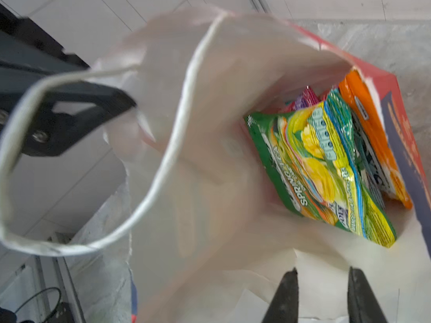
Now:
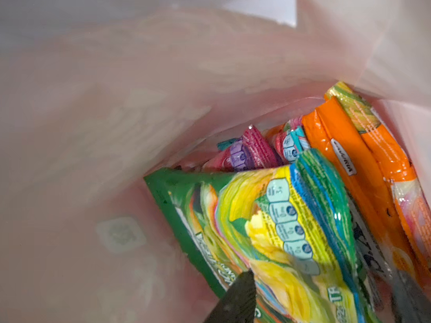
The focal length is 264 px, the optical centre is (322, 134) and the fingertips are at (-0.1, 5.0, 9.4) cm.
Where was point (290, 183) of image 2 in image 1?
[323, 109]
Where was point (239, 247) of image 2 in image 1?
[297, 149]
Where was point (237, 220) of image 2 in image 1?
[297, 132]
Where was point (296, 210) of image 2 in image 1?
[325, 123]
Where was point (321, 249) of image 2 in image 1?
[337, 144]
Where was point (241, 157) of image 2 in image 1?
[301, 105]
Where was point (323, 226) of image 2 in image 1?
[338, 131]
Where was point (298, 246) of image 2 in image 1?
[326, 143]
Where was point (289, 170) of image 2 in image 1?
[323, 103]
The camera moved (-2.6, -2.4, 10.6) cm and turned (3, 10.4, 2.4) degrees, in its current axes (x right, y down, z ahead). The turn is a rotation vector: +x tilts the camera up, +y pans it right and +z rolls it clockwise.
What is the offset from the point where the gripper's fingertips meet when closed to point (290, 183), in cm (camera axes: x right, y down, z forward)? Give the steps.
Same point in image 1: (323, 109)
Lens distortion: small, but non-square pixels can throw off triangulation
Depth by eye: about 12.5 cm
Right of the camera = (x - centre x) * depth / focal length = (290 - 322) * 12.5 / 264 = -1.5 cm
Down from the camera = (y - centre y) * depth / focal length = (183 - 134) * 12.5 / 264 = 2.3 cm
Offset = (right, down, depth) - fingertips = (-1.5, 2.3, 12.5) - (-0.1, 5.0, 9.4) = (-1.4, -2.7, 3.1) cm
Would closing now pinch that exact spot? no
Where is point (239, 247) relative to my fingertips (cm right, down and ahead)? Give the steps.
Same point in image 1: (297, 149)
Lens distortion: small, but non-square pixels can throw off triangulation
Depth by eye: about 14.5 cm
Right of the camera: about -4.5 cm
Down from the camera: about 5.7 cm
Offset = (right, down, depth) - fingertips = (-4.5, 5.7, 14.5) - (-0.1, 5.0, 9.4) = (-4.4, 0.7, 5.1) cm
Would closing now pinch that exact spot? no
